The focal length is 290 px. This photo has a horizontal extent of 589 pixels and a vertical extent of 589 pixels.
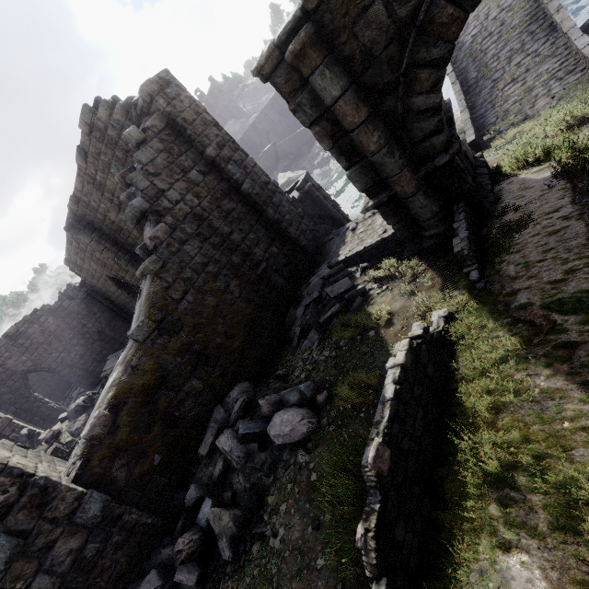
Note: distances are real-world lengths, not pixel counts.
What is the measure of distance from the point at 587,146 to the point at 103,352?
27.6 meters

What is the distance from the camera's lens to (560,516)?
248cm

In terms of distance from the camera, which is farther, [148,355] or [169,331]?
[169,331]

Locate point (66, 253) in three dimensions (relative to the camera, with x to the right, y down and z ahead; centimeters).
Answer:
(-1447, -260, 1870)

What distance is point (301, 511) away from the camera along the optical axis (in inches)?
178

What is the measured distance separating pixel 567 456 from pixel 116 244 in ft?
59.4

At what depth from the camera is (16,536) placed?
15.0 feet

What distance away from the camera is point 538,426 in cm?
302

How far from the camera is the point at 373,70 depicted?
5.38 m

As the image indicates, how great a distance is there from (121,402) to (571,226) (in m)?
8.87

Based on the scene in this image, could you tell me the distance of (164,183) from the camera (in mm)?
8141

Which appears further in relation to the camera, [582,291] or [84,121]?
[84,121]

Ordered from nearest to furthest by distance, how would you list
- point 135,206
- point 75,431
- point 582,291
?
point 582,291, point 135,206, point 75,431

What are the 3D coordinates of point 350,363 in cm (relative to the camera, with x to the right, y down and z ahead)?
(119, 147, 630)

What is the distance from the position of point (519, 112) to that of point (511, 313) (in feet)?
39.0

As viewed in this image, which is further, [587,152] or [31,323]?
[31,323]

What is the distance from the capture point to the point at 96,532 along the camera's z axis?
5.18m

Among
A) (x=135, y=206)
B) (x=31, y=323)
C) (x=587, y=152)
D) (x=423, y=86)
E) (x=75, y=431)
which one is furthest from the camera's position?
(x=31, y=323)

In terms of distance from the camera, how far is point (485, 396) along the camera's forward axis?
11.7 ft

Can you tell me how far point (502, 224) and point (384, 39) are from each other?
403 cm

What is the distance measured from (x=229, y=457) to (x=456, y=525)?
4.11 meters

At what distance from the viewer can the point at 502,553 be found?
2578mm

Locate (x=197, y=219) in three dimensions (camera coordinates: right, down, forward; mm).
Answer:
(-2810, -2171, 8523)
